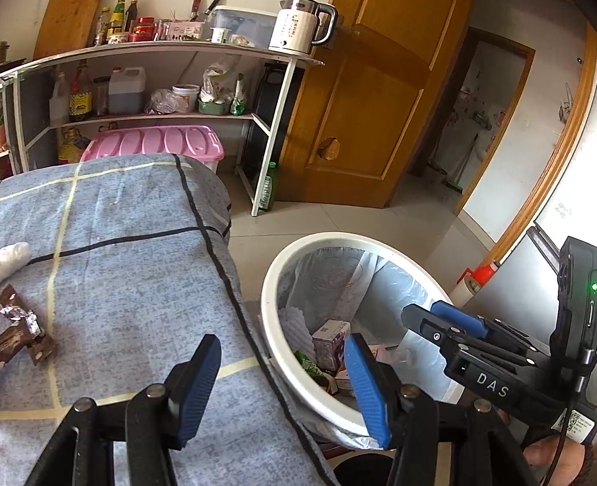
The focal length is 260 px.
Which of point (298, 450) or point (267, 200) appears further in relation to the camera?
point (267, 200)

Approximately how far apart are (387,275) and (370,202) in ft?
4.26

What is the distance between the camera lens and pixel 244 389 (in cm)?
15.2

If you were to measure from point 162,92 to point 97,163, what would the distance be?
834 millimetres

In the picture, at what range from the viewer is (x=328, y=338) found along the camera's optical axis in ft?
1.06

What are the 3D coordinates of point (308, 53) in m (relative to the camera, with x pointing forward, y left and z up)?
(0.744, -0.047, 0.660)

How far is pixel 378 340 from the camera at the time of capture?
381 millimetres

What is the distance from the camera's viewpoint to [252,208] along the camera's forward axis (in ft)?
4.00

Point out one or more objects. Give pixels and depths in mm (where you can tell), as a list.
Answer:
- white crumpled wad (3,264)
- bin (280,357): 180 mm
- cloth-covered table (122,284): 180 mm
- wooden door (362,105): 1110 mm
- shelf rack (156,83): 938 mm
- pink-lidded box (156,143): 829 mm

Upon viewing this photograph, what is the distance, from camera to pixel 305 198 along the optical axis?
4.514ft

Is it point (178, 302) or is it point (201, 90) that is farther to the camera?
point (201, 90)

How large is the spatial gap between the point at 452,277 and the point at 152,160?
1.56 metres

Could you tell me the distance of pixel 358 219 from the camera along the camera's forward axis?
1.45m

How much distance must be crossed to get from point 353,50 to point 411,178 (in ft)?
6.11

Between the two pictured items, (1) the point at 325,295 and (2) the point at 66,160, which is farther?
(2) the point at 66,160

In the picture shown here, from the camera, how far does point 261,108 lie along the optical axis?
111.1 centimetres

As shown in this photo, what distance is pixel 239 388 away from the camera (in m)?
0.15

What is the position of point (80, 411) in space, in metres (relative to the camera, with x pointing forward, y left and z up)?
(0.046, 0.066, -0.049)
